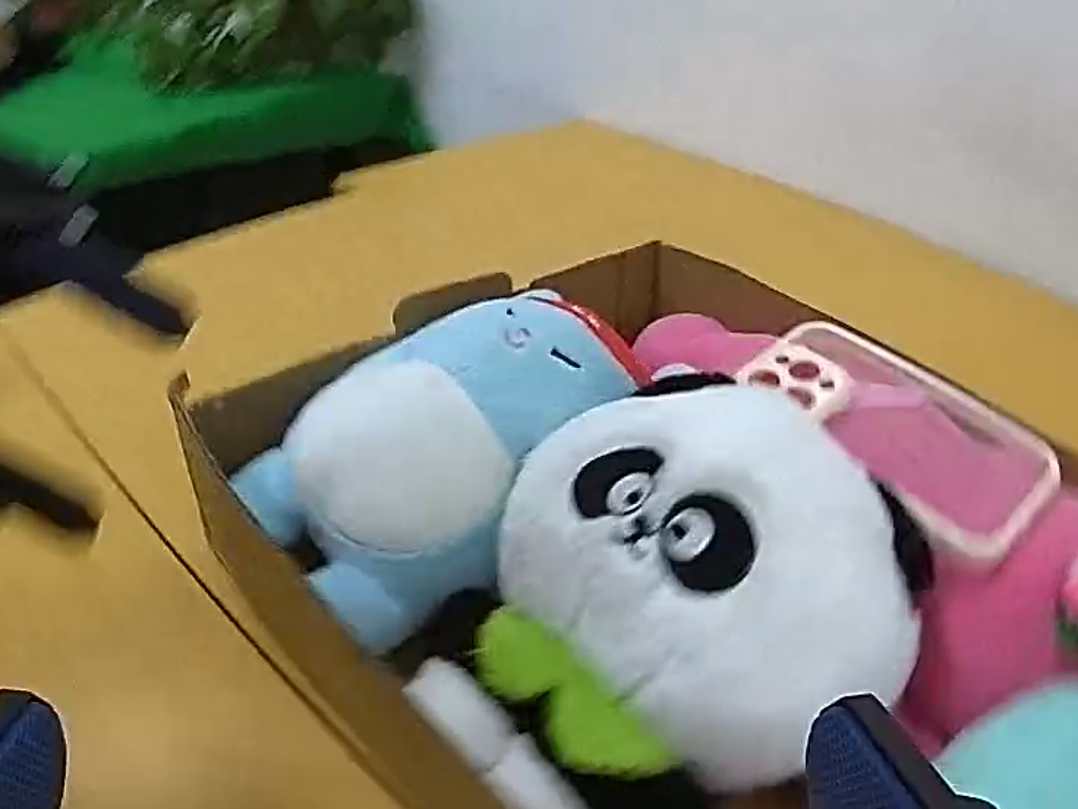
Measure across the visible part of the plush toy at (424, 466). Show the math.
Real span ≈ 15.1 cm
Edges: (325, 556), (592, 316)
Apparent span = √((592 − 325)² + (556 − 316)²) = 359 px
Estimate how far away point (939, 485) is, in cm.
31.6
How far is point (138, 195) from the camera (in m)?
1.255
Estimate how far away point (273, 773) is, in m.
0.331
